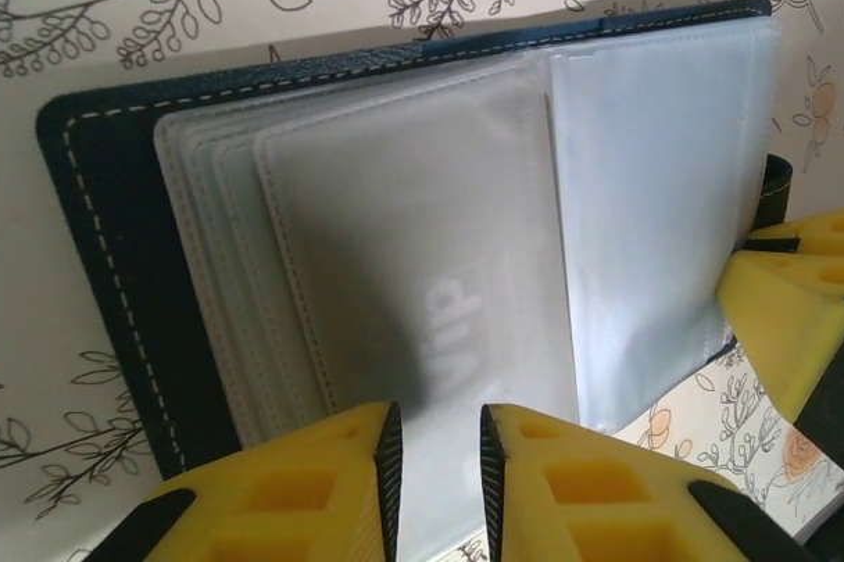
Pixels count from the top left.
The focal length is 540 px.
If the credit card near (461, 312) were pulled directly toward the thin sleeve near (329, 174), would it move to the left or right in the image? left
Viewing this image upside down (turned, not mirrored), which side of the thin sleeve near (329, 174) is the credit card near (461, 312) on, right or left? left
